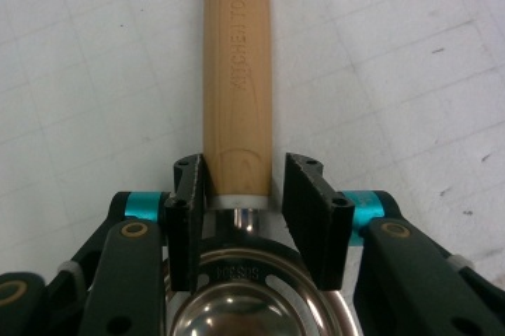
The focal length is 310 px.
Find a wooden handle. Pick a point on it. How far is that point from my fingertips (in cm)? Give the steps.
Where the fingertips would meet: pixel (237, 185), depth: about 11.2 cm
Wooden handle: pixel (236, 58), depth: about 8.7 cm
Ahead = object depth - fingertip depth = 8.7 - 11.2 = -2.5 cm
Right of the fingertips: about -0.2 cm
Down from the fingertips: about -3.8 cm
Straight-line distance = sqrt(ahead^2 + right^2 + down^2) = sqrt((-2.5)^2 + (-0.2)^2 + (-3.8)^2) = 4.6 cm
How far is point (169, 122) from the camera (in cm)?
11.4
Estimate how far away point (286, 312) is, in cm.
8.5
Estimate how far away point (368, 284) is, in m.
0.06
